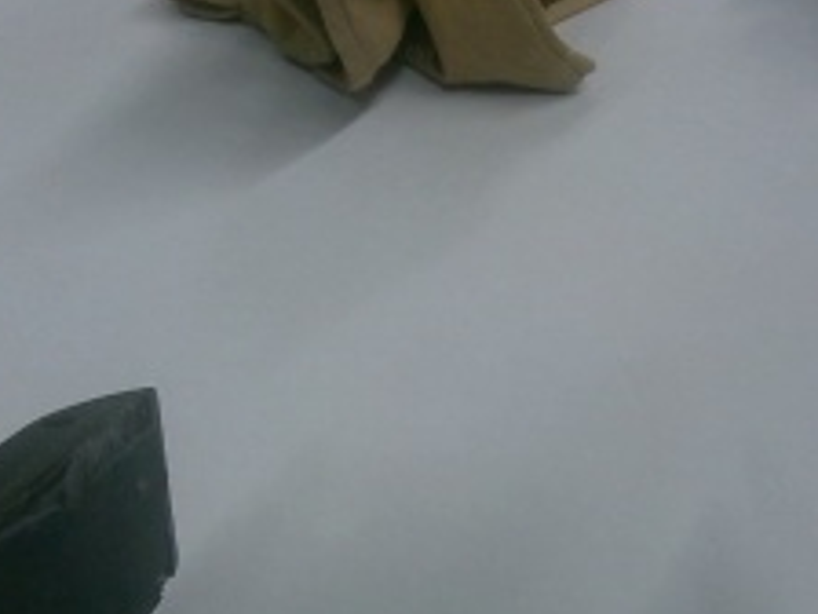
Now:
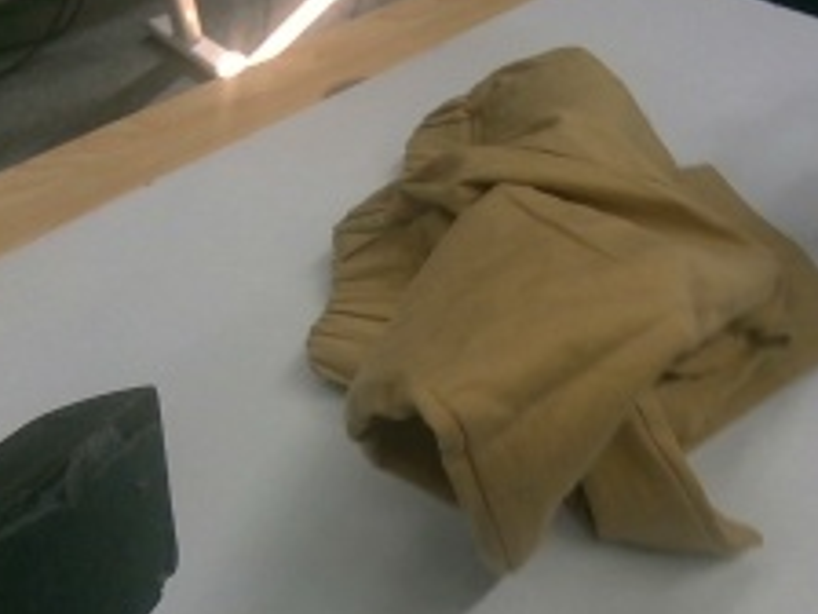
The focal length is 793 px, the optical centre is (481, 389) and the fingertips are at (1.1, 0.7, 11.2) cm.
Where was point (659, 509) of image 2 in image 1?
[497, 33]
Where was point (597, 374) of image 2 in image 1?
out of view
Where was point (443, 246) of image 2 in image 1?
out of view
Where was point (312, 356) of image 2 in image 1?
out of view
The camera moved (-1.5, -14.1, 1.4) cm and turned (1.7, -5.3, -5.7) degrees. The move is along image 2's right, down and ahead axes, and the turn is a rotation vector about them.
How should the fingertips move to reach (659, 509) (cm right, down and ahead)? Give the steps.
In image 1: (497, 33)
Lens distortion: small
Without the rotation = (497, 33) rotated by (-1.7, 5.3, 5.7) degrees = (604, 65)
Parallax in y = 65 − 509 = -444 px
Pixels from centre = 65 − 389 = -324 px
Depth = (focal length × move down − pixels from centre × move ahead) ÷ parallax = (793 × (-14.1) − (-324) × 1.4) ÷ (-444) = (-11181.3 − (-453.6)) ÷ (-444) = -10727.7 ÷ (-444) = 24.2 cm
Right of the camera = (x − centre x) × depth ÷ focal length = (659 − 481) × 24.2 ÷ 793 = 5.4 cm
Down from the camera = (y − centre y) × depth ÷ focal length = (509 − 389) × 24.2 ÷ 793 = 3.7 cm
From the fingertips = (right, down, depth) − fingertips = (5.4, 3.7, 24.2) − (1.1, 0.7, 11.2) = (4.3, 3.0, 13.0) cm
If I closed now, would that point be between the fingertips? no
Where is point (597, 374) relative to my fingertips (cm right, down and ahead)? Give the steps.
In image 1: out of view, so can't triangulate
Depth ≈ 17.6 cm
Right of the camera = (x − centre x) × depth ÷ focal length = (597 − 481) × 17.6 ÷ 793 = 2.6 cm
Down from the camera = (y − centre y) × depth ÷ focal length = (374 − 389) × 17.6 ÷ 793 = -0.3 cm
From the fingertips = (right, down, depth) − fingertips = (2.6, -0.3, 17.6) − (1.1, 0.7, 11.2) = (1.5, -1.0, 6.4) cm
If I closed now, would that point be between the fingertips? no
